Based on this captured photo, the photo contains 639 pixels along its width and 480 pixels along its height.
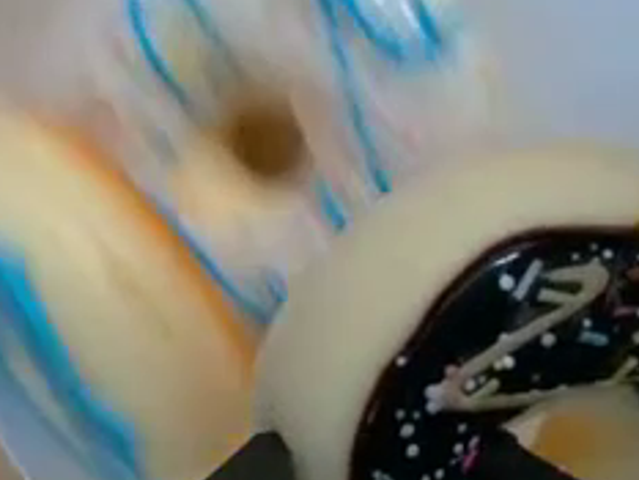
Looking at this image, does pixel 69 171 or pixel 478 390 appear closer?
pixel 478 390

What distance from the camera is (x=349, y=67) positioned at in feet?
0.524

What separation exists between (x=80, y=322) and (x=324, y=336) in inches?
2.00

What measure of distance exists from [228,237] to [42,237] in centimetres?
3.1

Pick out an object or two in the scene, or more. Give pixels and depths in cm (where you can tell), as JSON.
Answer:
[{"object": "blue-iced donut", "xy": [69, 314], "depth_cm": 14.3}, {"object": "chocolate-iced donut", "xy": [577, 451]}]

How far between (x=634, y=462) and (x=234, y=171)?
0.266 feet

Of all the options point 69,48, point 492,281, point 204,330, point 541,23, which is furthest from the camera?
point 69,48

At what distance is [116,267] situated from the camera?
0.145 metres

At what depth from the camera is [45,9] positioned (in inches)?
7.83

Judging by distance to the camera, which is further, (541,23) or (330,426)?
(541,23)

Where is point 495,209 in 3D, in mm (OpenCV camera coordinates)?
(22, -4, 112)

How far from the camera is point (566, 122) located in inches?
6.75

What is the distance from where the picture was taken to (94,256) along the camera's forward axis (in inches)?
5.68

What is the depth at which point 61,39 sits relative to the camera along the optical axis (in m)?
0.197

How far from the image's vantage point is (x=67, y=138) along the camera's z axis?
155 millimetres

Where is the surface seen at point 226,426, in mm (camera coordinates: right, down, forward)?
(-15, 31, 144)

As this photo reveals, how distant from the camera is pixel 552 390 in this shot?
0.112m

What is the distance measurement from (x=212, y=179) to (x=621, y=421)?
0.255 ft
